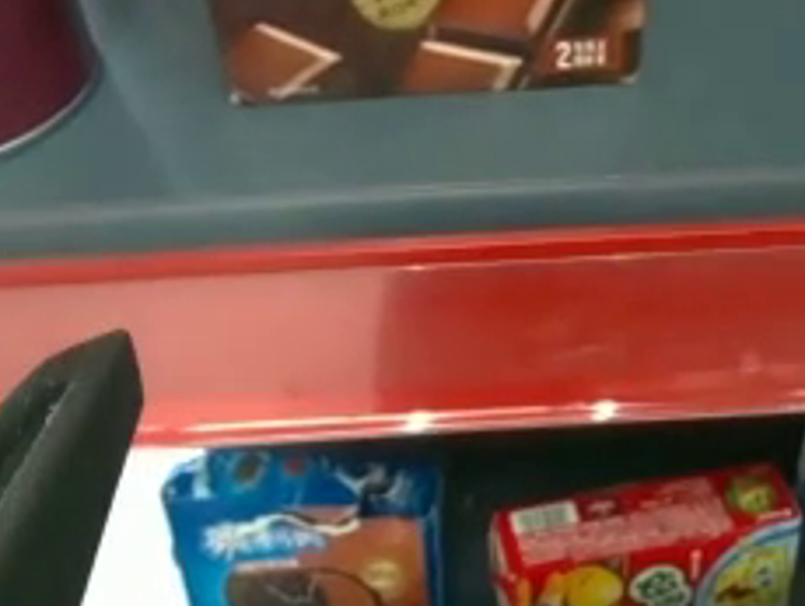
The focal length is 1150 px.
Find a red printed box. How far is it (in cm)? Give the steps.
Pixel: (642, 562)
Edges: (499, 594), (794, 537)
Span in pixels = √((794 - 499)² + (594 - 537)²) = 300 px
Physical span ≈ 15.0 cm
Depth = focal length · physical span / span in pixels = 1150 · 15.0 / 300 = 57.5 cm
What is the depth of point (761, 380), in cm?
24.0
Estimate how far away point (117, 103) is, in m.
0.26
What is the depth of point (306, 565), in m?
0.59
